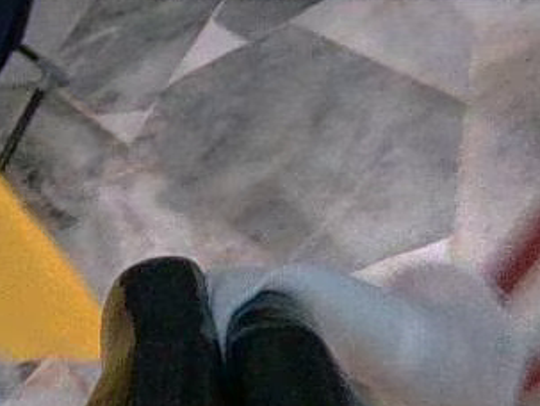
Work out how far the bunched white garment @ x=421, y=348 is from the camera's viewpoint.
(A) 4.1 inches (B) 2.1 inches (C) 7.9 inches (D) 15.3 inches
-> (A) 4.1 inches
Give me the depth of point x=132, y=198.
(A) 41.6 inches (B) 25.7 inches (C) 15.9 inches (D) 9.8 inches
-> (A) 41.6 inches
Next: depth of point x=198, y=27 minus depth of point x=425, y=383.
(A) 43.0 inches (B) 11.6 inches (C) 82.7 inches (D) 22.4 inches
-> (A) 43.0 inches
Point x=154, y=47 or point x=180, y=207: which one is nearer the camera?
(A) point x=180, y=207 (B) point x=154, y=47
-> (A) point x=180, y=207
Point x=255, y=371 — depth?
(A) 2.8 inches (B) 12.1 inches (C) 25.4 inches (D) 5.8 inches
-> (A) 2.8 inches
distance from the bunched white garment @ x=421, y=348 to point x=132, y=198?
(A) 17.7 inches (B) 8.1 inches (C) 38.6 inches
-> (C) 38.6 inches
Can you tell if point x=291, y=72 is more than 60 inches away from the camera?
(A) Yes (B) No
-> (B) No
